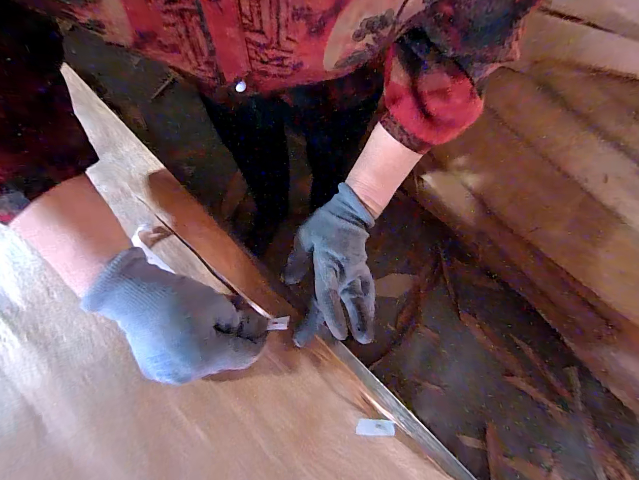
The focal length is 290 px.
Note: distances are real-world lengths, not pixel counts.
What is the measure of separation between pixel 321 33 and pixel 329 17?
12 mm

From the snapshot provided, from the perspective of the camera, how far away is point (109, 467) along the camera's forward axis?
243 millimetres

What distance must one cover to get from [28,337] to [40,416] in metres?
0.070

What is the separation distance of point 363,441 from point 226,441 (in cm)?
12.5

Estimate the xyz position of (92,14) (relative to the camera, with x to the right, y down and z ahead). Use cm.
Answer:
(-15.2, -15.1, 19.6)

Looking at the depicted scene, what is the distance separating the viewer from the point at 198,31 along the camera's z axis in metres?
0.225

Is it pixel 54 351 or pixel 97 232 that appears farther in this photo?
pixel 54 351

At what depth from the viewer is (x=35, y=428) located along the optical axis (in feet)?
0.805

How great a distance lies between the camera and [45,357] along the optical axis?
0.866 feet

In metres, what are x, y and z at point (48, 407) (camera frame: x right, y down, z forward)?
(-0.232, 0.143, 0.251)

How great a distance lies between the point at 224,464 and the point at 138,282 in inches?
6.94

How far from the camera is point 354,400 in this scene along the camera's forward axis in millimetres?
291

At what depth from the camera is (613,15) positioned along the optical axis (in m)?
0.967

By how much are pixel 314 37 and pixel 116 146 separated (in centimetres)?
28.1

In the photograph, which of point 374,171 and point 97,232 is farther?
point 374,171

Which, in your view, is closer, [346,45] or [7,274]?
[346,45]

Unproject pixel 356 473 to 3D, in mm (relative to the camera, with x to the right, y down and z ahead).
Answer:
(33, 209, 263)

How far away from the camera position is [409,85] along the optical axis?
0.935 ft

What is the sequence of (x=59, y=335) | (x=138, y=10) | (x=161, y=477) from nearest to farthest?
(x=138, y=10) < (x=161, y=477) < (x=59, y=335)

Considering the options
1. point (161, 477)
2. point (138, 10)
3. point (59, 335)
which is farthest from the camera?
point (59, 335)

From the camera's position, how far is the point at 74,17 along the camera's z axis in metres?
0.198

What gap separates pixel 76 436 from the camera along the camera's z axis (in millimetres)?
247

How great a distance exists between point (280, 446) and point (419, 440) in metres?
0.136
